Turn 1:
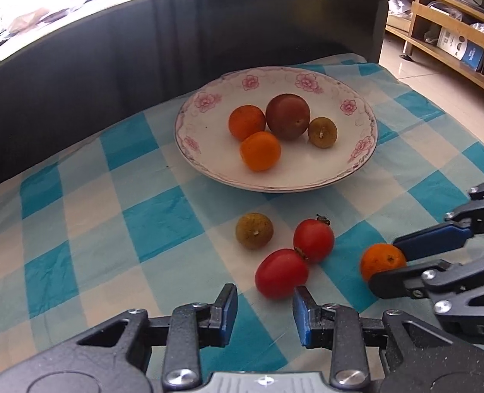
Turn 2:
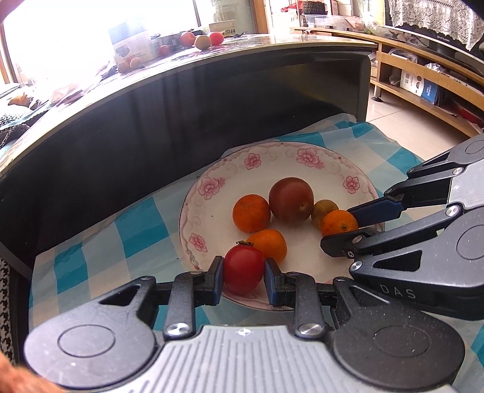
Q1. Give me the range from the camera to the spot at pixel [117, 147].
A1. 199 millimeters.

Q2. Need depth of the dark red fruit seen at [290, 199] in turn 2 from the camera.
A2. 185 millimeters.

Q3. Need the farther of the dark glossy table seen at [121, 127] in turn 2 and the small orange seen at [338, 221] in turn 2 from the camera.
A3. The dark glossy table.

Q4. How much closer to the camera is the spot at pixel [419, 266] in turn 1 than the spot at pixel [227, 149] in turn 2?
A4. 144 millimeters.

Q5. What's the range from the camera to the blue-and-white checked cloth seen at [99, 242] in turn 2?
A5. 224 millimeters.

